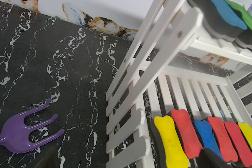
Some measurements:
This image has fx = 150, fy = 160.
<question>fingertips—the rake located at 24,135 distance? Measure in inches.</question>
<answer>10.5</answer>
